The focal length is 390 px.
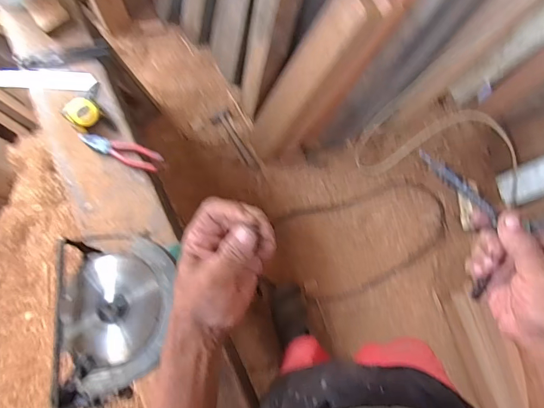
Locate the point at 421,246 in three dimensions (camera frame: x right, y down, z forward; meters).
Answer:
(0.531, 0.151, 1.367)

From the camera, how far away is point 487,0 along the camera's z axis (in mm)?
1102

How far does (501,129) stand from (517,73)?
8.07 inches

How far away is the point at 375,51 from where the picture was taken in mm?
1140

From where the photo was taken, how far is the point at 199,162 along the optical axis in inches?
59.95

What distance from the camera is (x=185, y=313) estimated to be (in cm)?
35.8

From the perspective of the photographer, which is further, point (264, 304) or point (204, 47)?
point (204, 47)

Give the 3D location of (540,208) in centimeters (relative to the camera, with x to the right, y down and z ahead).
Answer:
(92.8, 1.4, 132.3)

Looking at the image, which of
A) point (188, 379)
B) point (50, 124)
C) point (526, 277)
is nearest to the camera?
point (526, 277)

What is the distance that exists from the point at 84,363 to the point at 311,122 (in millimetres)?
1036

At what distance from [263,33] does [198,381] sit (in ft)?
3.599

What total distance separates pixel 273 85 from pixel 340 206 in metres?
0.492

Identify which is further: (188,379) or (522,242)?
(188,379)

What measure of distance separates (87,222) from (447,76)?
1291 mm

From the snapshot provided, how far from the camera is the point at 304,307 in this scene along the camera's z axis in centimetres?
131.4

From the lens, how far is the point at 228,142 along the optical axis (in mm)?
1527

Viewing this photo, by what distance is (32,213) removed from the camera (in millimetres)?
1157

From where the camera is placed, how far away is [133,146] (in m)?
0.876

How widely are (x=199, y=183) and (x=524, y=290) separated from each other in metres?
1.286

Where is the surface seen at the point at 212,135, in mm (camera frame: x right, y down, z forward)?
(-231, -270, 1536)

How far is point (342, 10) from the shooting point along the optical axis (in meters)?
1.019

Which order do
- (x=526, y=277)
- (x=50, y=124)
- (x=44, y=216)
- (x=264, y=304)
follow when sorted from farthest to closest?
(x=264, y=304) → (x=44, y=216) → (x=50, y=124) → (x=526, y=277)
